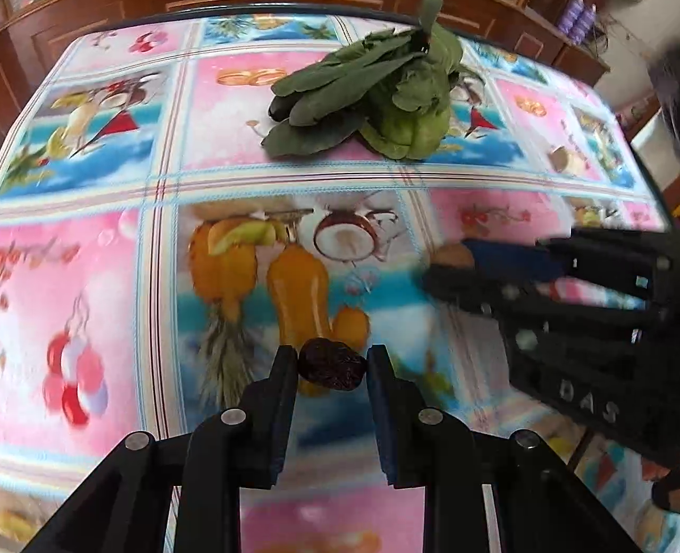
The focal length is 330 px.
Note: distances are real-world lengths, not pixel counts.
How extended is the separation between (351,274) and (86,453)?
156 mm

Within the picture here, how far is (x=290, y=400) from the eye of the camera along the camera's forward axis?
0.320 feet

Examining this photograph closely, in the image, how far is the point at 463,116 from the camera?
0.784 feet

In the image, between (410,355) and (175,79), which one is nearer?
(410,355)

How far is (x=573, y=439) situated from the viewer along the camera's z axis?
14.3cm

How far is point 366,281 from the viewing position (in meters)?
0.158

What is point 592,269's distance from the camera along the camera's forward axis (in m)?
0.117

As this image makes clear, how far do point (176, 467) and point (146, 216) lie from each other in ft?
0.429

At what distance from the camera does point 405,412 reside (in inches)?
3.24

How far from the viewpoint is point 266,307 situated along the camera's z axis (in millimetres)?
143

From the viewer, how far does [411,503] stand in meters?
0.118

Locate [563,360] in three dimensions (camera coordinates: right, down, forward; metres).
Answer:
(0.064, 0.024, 0.074)

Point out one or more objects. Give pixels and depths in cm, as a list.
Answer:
- bench (83, 294): 12.3 cm
- dark wrinkled fruit (331, 371): 11.4 cm

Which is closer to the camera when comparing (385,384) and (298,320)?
(385,384)

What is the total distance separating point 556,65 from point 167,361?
1.547 metres

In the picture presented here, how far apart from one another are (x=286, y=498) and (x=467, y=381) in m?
0.101

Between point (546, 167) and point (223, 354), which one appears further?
point (546, 167)

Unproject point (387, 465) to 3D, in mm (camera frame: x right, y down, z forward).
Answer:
(12, 47, 71)
